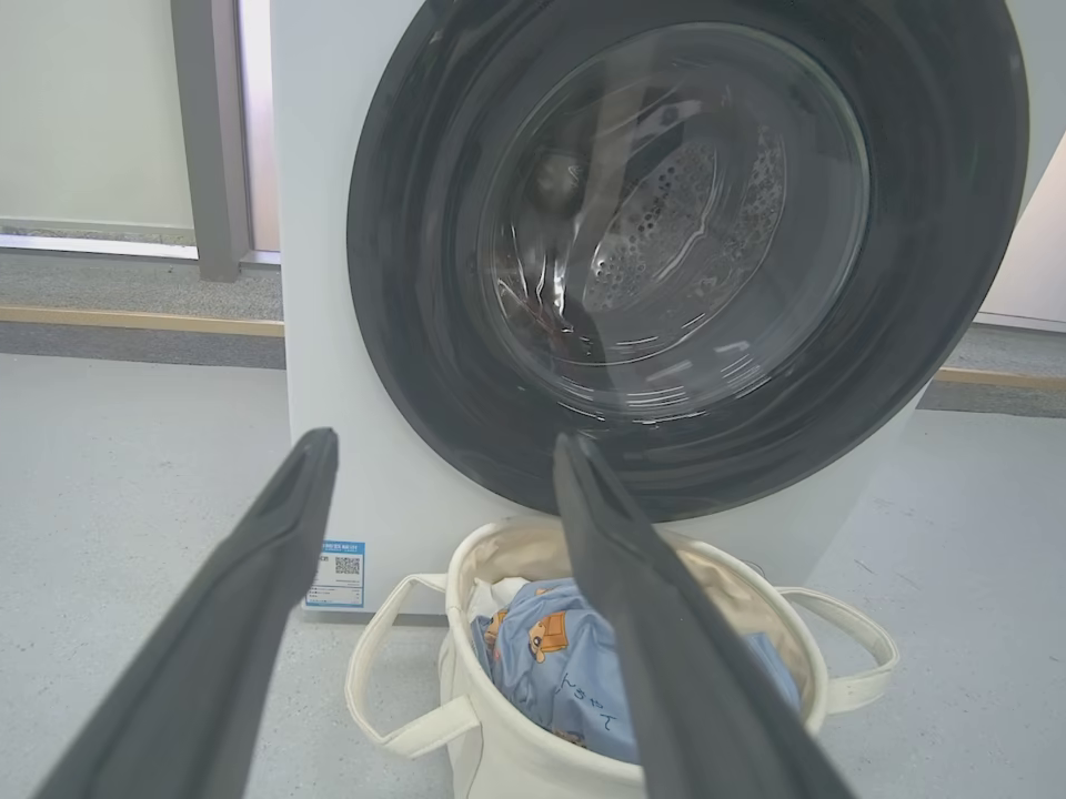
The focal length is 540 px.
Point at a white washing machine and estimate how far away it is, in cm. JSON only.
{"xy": [653, 206], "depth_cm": 41.4}
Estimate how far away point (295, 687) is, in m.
0.532
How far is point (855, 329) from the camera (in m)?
0.410
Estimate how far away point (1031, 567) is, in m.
0.772
